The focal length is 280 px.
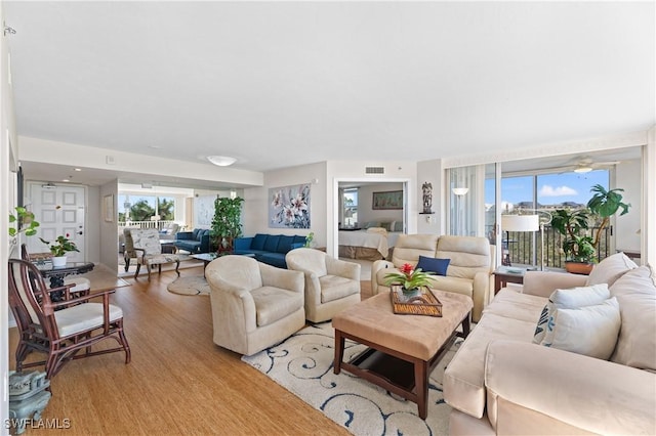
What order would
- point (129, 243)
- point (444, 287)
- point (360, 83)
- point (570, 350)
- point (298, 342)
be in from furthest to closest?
point (129, 243), point (444, 287), point (298, 342), point (360, 83), point (570, 350)

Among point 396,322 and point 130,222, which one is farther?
point 130,222

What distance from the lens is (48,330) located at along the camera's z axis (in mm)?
2010

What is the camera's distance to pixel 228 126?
3426 millimetres

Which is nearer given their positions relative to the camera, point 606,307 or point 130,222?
point 606,307

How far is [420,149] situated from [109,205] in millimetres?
6723

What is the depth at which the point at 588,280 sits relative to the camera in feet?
7.86

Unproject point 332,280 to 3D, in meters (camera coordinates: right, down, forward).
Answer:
(0.06, 0.79, 3.49)

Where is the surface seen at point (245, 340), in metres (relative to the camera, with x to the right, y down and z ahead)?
(-0.71, 1.05, 2.38)

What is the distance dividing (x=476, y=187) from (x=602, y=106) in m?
2.40

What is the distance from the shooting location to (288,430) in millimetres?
1673

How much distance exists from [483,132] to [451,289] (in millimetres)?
2126

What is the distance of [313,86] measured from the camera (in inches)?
92.8

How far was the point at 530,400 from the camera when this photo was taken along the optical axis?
1149mm

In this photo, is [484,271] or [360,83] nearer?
[360,83]

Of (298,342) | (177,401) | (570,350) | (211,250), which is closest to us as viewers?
(570,350)

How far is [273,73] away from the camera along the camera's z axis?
2135 mm

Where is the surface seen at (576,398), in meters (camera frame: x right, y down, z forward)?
(0.96, 0.70, 1.07)

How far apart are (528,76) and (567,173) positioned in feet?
15.8

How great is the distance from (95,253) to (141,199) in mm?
1815

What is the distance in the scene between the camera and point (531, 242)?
6148mm

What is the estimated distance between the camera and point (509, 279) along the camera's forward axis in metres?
3.47

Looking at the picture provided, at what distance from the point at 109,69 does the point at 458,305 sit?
3401 mm
